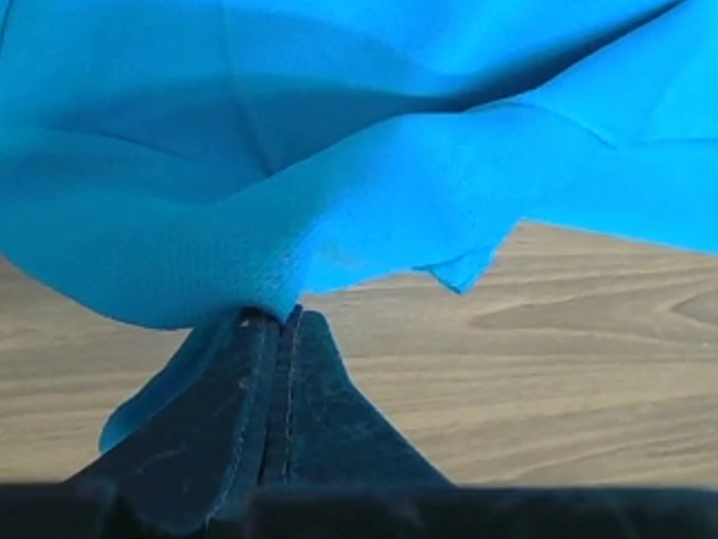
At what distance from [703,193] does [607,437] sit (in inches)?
4.45

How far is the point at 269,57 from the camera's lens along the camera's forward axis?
0.204 m

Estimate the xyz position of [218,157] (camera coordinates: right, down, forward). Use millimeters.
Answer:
(-34, -27, 210)

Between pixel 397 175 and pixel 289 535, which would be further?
pixel 397 175

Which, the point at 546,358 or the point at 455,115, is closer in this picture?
the point at 455,115

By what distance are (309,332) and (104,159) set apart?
9.0 cm

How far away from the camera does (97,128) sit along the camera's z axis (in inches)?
7.62

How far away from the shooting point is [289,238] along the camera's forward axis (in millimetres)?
167

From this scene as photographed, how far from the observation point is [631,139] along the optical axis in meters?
0.265

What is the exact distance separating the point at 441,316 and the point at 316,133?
0.086 meters

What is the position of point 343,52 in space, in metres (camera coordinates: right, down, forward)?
(-0.004, -0.053, 0.211)

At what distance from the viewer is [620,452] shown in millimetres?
370

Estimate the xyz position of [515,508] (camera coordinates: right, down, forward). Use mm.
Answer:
(6, 9, 34)

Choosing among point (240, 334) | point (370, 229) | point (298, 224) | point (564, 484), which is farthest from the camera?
point (564, 484)

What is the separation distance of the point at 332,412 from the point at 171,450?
0.019 m

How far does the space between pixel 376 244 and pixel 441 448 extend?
4.87 inches

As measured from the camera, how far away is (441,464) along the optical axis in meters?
0.315

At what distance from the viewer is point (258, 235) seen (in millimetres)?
166

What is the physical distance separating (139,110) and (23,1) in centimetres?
3.5

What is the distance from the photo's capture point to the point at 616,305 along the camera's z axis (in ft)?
1.051

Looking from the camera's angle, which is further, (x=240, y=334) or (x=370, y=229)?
(x=370, y=229)

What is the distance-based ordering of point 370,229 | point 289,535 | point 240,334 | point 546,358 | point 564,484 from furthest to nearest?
point 564,484 → point 546,358 → point 370,229 → point 240,334 → point 289,535

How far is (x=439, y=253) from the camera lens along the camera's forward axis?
23.3cm
